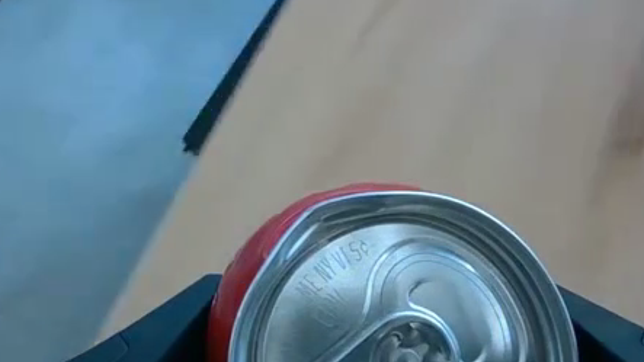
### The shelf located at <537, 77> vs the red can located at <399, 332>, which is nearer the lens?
Should be the red can.

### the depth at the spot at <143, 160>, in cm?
Looks like 129.3 centimeters.

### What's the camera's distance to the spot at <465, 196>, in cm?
It's roughly 25.5 centimeters from the lens.

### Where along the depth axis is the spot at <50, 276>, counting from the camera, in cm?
The spot at <50, 276> sits about 119.0 centimeters away.

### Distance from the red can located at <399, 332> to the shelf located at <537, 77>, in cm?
Straight line: 24.3 centimeters.

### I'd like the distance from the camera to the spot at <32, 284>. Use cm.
Estimated at 118.4 centimeters.

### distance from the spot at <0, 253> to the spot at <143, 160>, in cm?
~44.8 centimeters

